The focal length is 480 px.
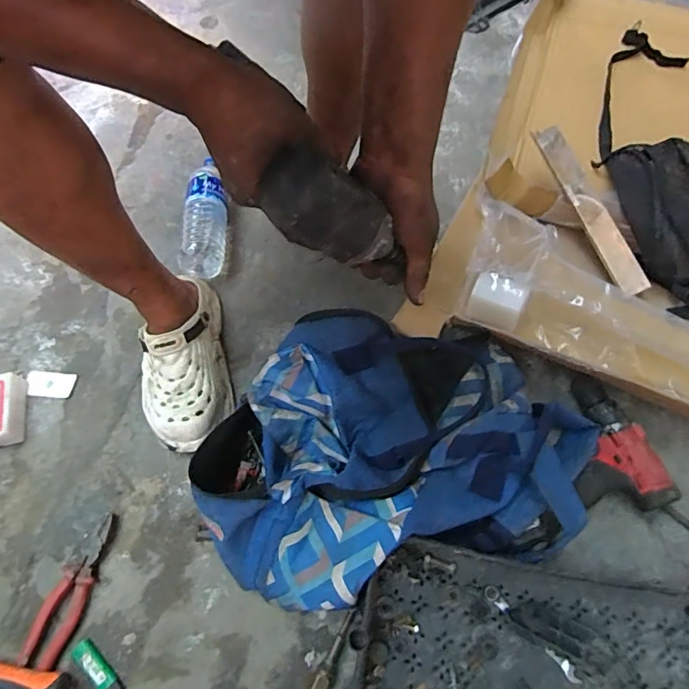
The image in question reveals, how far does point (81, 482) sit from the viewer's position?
71.5 centimetres

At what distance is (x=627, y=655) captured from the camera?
0.535 metres

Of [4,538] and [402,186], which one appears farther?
[4,538]

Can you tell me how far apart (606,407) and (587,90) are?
2.084 feet

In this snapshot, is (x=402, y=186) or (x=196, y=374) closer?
(x=402, y=186)

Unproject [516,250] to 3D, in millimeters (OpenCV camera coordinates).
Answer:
(269, -148, 753)

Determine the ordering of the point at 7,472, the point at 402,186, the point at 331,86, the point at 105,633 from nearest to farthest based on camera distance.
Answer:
1. the point at 402,186
2. the point at 331,86
3. the point at 105,633
4. the point at 7,472

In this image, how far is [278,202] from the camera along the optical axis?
34.4cm

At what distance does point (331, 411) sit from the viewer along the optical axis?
2.134 ft

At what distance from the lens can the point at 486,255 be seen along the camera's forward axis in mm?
781

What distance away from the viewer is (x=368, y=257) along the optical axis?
40.7 cm

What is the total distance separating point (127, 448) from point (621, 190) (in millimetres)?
891

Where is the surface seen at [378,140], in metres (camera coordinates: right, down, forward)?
(0.029, -0.177, 0.417)

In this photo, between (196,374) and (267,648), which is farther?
(196,374)

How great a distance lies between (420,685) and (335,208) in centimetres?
52.1

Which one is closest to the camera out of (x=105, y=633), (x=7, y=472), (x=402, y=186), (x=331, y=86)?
(x=402, y=186)

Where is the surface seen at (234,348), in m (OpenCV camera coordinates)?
(-0.183, 0.005, 0.803)

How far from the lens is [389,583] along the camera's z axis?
57.9 cm

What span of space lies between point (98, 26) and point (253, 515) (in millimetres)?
510

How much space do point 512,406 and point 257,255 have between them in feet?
1.715

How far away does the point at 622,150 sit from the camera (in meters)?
0.798

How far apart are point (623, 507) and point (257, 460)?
1.650 feet

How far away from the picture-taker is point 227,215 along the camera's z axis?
0.893 m
